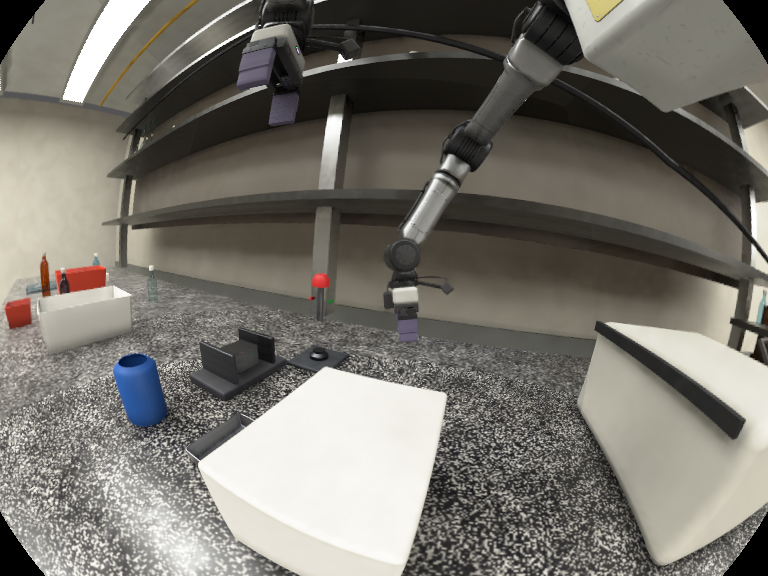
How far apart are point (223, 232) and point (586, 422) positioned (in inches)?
90.81

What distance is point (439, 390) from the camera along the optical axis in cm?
58.6

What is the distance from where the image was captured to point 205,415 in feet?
1.240

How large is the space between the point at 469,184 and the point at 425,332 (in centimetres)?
79.4

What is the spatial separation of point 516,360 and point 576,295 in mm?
734

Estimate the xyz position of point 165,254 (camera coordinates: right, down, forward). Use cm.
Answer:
(-228.6, -35.0, 213.6)

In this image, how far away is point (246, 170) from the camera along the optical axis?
131.2cm

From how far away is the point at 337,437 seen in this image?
0.224m

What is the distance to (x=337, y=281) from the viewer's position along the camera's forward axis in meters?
1.554

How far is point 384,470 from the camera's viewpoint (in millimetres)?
187

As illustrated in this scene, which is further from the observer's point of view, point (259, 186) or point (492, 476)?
point (259, 186)

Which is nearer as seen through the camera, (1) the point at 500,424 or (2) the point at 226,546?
(2) the point at 226,546

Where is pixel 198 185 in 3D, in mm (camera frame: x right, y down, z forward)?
(-1293, -715, 1462)

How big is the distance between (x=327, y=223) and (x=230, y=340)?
552 mm

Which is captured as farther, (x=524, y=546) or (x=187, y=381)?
(x=187, y=381)

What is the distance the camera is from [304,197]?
80.7 centimetres

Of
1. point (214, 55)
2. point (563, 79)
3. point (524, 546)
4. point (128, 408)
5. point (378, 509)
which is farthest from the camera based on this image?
point (214, 55)

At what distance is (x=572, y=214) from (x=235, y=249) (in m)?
2.017

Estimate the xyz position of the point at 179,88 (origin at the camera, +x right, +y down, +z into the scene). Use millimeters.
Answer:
(-1502, -1466, 1159)

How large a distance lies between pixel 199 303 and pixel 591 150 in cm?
191.8

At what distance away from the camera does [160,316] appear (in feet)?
2.673

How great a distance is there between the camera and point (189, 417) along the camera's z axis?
35.8 cm

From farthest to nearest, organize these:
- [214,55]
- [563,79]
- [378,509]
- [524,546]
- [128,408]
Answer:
[214,55], [563,79], [128,408], [524,546], [378,509]
